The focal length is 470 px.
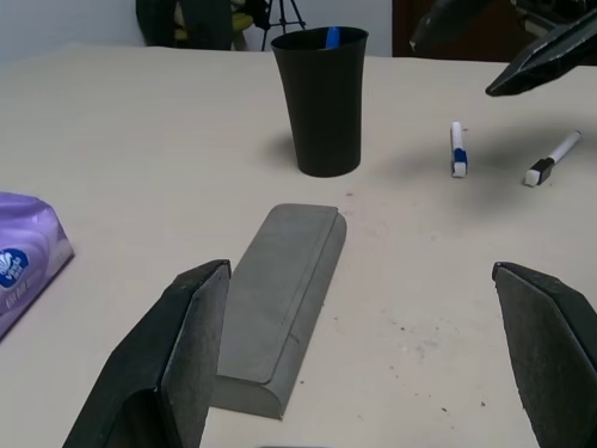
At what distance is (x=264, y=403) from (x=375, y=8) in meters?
2.164

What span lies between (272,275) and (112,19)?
5.598 feet

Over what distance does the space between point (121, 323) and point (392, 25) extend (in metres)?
2.098

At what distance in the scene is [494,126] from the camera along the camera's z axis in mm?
471

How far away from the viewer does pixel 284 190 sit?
0.408m

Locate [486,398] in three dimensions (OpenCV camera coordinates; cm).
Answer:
(8.9, 8.2, 21.7)

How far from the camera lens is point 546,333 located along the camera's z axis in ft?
0.301

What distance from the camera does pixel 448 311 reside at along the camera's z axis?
26.7 cm

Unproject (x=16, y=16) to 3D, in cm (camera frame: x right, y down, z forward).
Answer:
(-83.1, -61.3, 139.8)

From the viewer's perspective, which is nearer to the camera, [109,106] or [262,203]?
[262,203]

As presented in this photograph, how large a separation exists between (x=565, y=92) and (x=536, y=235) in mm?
300

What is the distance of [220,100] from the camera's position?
63.5 cm

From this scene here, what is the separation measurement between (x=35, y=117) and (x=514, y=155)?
620mm

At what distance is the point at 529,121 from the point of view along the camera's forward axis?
46.9 cm

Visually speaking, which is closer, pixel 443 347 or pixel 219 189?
pixel 443 347

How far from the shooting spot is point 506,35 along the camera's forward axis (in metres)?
1.846

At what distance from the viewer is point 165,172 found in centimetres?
46.8

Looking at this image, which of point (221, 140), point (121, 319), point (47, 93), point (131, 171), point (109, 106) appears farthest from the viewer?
point (47, 93)

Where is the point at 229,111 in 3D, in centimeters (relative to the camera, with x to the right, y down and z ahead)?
(-8.6, -14.3, 59.4)

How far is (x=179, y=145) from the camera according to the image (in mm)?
522

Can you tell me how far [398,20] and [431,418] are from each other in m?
2.118

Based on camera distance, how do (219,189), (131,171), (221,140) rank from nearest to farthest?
1. (219,189)
2. (131,171)
3. (221,140)

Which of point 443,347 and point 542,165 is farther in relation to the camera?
point 542,165
